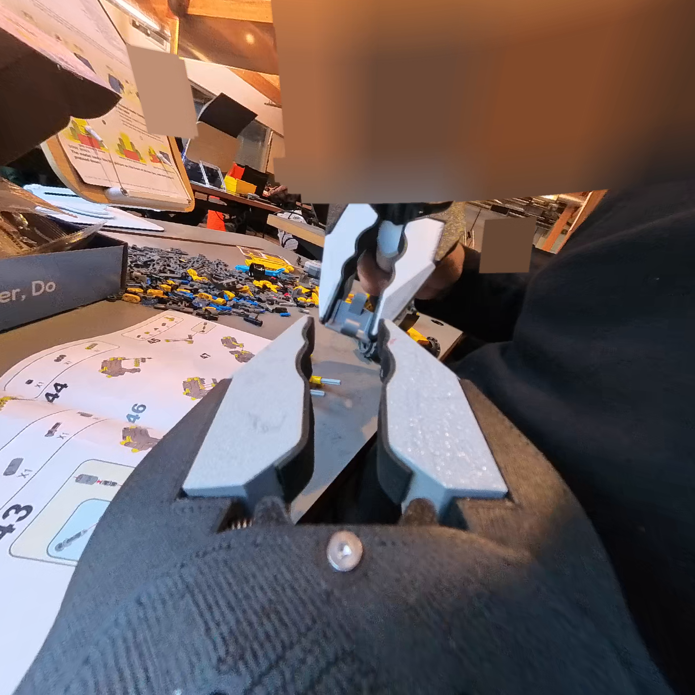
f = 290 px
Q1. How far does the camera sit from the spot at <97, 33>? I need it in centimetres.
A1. 49.9 cm

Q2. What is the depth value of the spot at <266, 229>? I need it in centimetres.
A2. 247.7 cm

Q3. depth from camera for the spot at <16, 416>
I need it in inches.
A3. 5.1 in

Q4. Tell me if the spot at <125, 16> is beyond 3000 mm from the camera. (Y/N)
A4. Y

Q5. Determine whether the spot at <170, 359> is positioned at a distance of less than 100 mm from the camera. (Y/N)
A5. N

